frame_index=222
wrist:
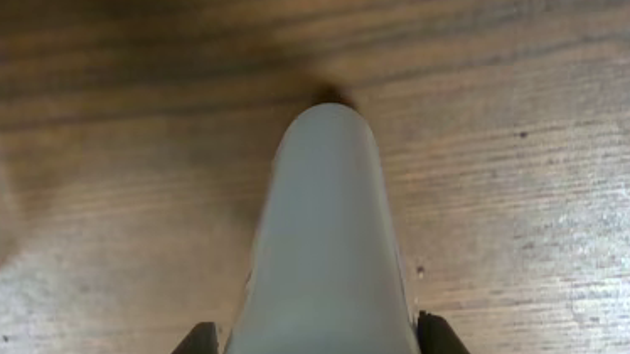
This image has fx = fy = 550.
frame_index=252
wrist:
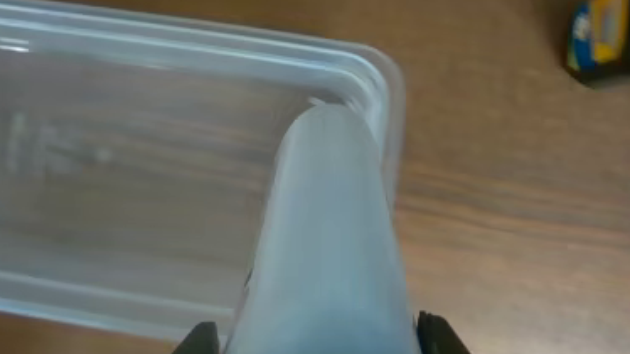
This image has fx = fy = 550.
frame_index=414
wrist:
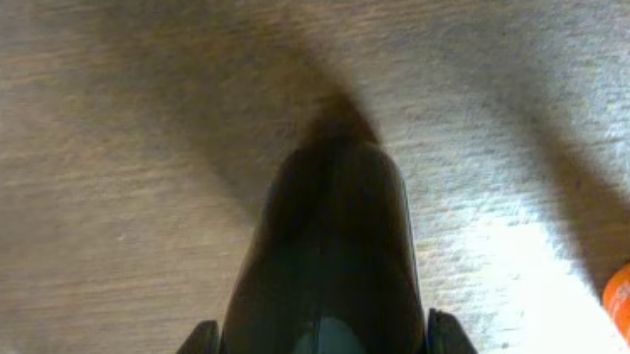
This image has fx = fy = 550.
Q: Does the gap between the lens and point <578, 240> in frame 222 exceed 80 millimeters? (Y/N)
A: Y.
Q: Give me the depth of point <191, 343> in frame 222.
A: 82 millimeters.
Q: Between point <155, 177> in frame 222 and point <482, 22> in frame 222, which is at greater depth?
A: Point <155, 177> in frame 222.
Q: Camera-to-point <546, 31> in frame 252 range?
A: 319 millimeters.
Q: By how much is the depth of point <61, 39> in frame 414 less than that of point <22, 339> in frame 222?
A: 65 millimeters.
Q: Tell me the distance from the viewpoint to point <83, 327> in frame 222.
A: 187 millimeters.
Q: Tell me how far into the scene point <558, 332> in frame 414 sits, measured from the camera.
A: 175 millimeters.
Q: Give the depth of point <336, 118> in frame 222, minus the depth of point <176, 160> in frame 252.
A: -183 millimeters.
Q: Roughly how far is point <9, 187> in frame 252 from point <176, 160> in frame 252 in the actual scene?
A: 106 millimeters.
